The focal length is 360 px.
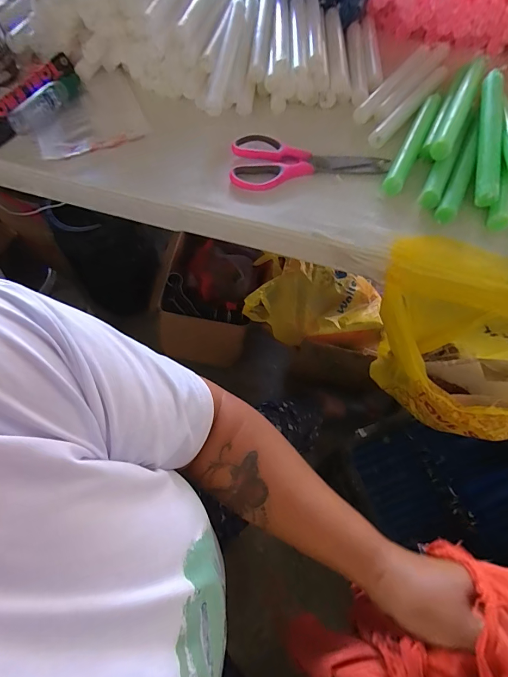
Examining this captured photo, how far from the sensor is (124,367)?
8.56 inches

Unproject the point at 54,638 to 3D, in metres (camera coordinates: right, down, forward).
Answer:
(-0.085, 0.128, 0.135)

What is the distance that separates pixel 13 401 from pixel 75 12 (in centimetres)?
61.1

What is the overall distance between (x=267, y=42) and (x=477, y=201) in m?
0.374

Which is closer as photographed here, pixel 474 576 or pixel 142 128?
pixel 474 576

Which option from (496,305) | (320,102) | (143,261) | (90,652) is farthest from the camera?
(143,261)

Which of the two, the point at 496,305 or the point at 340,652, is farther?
the point at 496,305

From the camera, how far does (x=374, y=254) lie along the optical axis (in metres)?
0.433

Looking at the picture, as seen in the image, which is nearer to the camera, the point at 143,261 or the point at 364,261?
the point at 364,261

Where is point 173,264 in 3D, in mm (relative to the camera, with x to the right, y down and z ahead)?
(-260, -225, 1141)

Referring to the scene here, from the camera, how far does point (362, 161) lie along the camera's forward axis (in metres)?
0.499

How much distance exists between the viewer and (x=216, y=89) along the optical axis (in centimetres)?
51.4

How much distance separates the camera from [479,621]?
8.96 inches

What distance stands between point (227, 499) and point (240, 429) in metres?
0.065

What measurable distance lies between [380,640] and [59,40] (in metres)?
0.829

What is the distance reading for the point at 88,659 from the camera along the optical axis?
140mm

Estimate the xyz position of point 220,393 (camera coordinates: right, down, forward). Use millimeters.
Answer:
(-34, 54, 333)

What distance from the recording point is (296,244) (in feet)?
1.490

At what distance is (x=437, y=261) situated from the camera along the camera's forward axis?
1.392 feet

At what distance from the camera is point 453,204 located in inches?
17.57

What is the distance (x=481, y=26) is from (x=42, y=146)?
27.37 inches

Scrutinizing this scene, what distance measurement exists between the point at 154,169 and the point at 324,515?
17.67 inches

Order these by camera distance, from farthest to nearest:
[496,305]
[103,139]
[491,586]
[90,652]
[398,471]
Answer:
1. [398,471]
2. [103,139]
3. [496,305]
4. [491,586]
5. [90,652]
